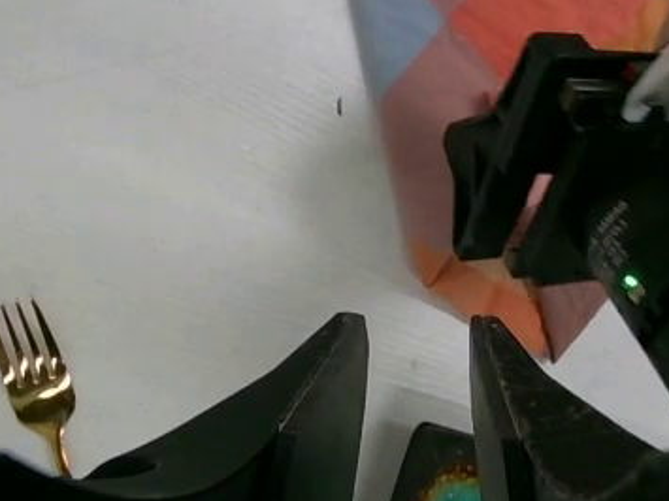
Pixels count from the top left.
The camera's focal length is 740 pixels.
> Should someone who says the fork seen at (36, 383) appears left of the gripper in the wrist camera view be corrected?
no
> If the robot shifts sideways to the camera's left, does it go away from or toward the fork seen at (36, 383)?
toward
